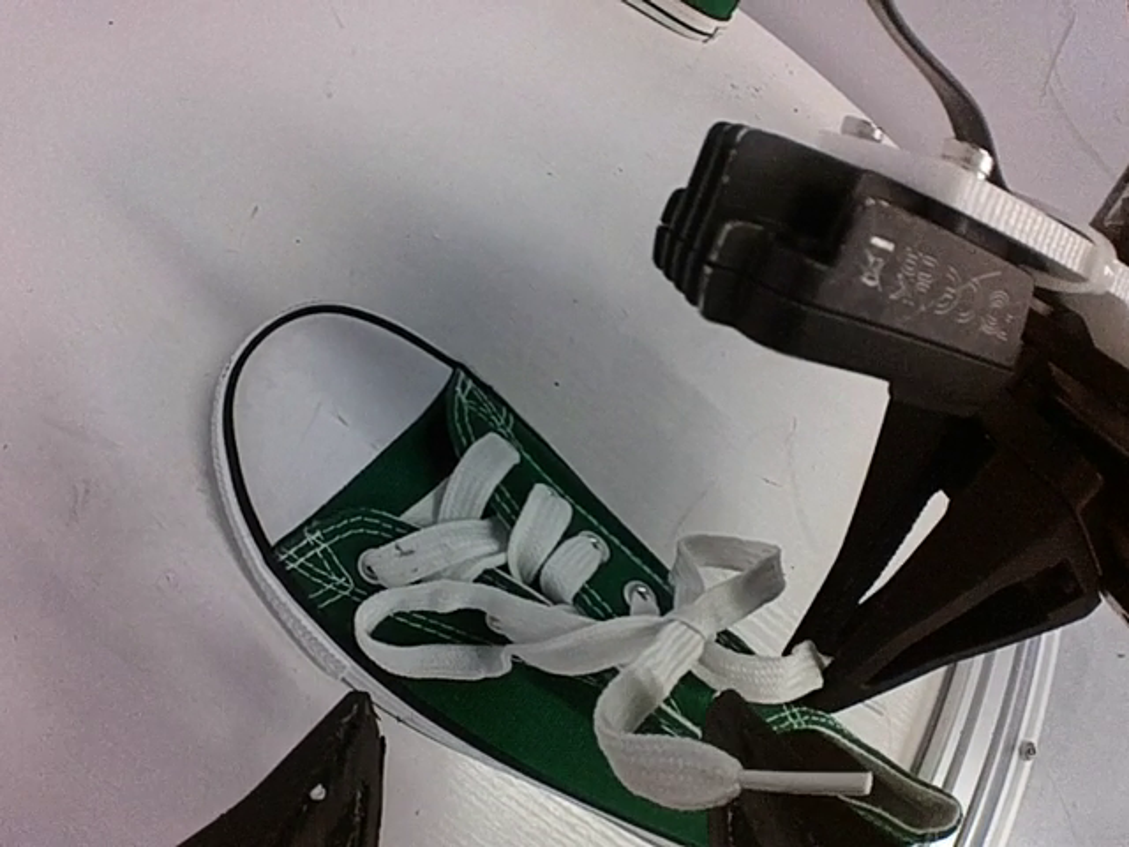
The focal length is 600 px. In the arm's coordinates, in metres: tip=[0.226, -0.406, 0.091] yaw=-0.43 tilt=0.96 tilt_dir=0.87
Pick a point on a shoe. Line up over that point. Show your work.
Shoe: pixel (420, 539)
Spot straight below the gripper: (473, 707)
Gap right in the picture ≈ -0.019 m
Gap up in the picture ≈ 0.039 m
Picture right, in the arm's axes = (cos(yaw), sin(yaw)) = (cos(-0.43), sin(-0.43)) = (0.909, -0.417)
Picture up, in the arm's axes = (-sin(yaw), cos(yaw)) = (0.417, 0.909)
Move = gap right × picture right + gap up × picture up = -0.019 × (0.909, -0.417) + 0.039 × (0.417, 0.909) = (-0.001, 0.043) m
New position = tip + move = (0.226, -0.406) + (-0.001, 0.043) = (0.225, -0.363) m
Length of the move = √((-0.001)² + 0.043²) = 0.043 m
Already lined up (within 0.02 m)? 0.043 ≥ 0.02, so no
